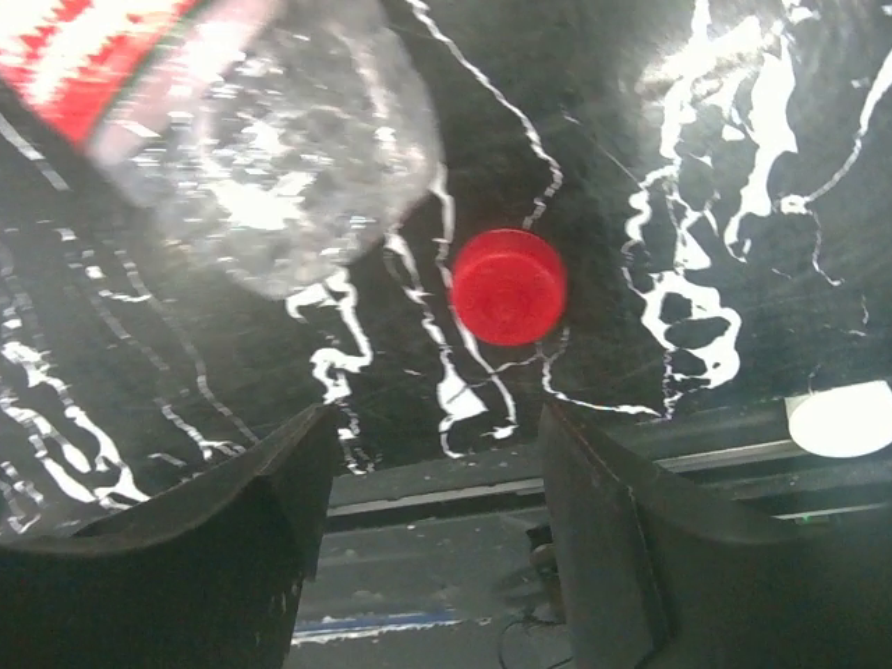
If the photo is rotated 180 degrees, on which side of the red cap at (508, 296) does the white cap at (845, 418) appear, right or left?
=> left
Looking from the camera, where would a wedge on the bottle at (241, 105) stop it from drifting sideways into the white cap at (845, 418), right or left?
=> right
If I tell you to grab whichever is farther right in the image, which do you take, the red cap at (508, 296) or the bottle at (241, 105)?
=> the red cap
